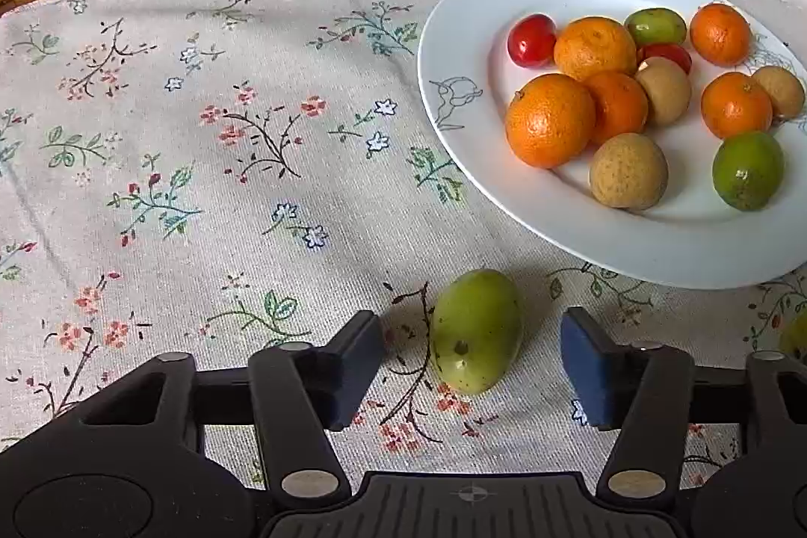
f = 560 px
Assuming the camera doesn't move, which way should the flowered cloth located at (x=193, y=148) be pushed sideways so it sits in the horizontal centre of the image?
Right
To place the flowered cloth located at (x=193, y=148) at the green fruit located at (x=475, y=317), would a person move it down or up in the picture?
Down
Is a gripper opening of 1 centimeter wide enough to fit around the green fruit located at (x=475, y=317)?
No
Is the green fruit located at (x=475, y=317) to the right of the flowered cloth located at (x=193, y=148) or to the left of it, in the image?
Right
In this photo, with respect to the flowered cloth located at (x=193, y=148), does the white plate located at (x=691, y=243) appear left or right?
Right
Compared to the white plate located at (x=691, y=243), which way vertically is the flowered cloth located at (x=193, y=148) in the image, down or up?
Up
